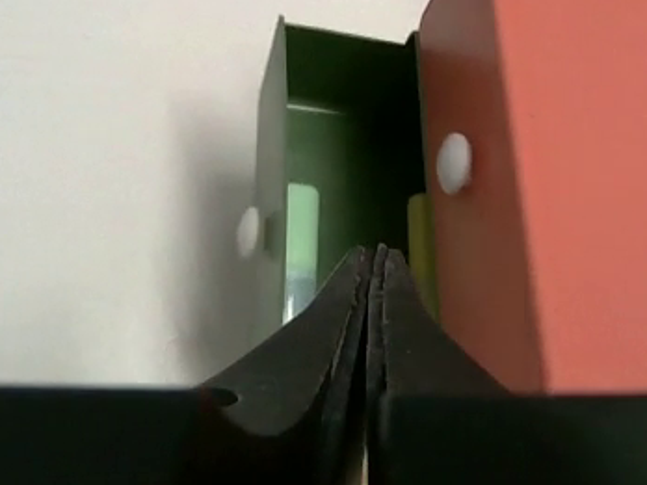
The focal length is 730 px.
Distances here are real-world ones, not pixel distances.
What's the length of the vector from point 162,151 to point 380,216? 15.7 cm
Report the depth value at point 380,216. 34.7 cm
Estimate the distance between the camera and point 495,314. 22.4 cm
Please estimate how far point 344,49 lies from point 566,49. 11.8 cm
Compare the depth of point 162,151 and point 566,49. Which is farther? point 162,151
need distance point 621,203 to point 495,314 5.4 cm
Estimate how far from the lens point 344,49 is. 33.2 cm
Say the depth of point 621,203. 22.3 cm
